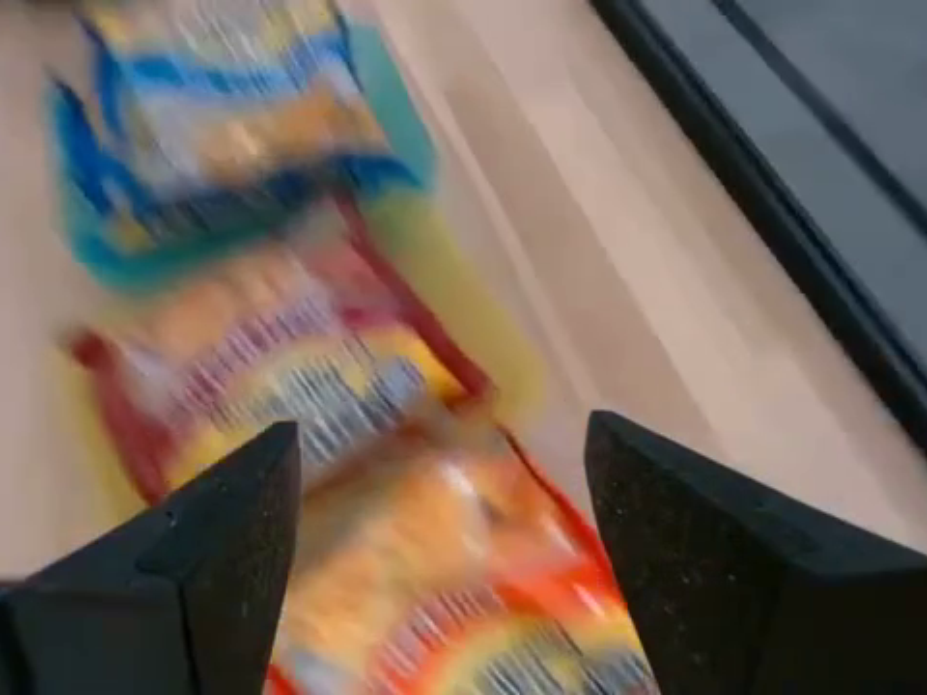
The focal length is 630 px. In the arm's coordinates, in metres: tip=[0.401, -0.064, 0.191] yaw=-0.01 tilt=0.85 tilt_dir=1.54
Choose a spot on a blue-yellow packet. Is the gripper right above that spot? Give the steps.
Blue-yellow packet: at (226, 97)
Where the gripper would land: (400, 559)
Error right in the image: about -0.076 m
Error up in the image: about 0.188 m
Image right, in the arm's axes = (cos(yaw), sin(yaw)) = (cos(-0.01), sin(-0.01)) = (1.000, -0.010)
Image up, in the arm's axes = (-sin(yaw), cos(yaw)) = (0.010, 1.000)
Move = error right * image right + error up * image up = -0.076 * (1.000, -0.010) + 0.188 * (0.010, 1.000) = (-0.074, 0.189) m
Target = tip + move = (0.401, -0.064) + (-0.074, 0.189) = (0.327, 0.125) m
Distance to move = sqrt((-0.074)^2 + 0.189^2) = 0.203 m
Lined up (within 0.02 m)? 0.203 >= 0.02, so no
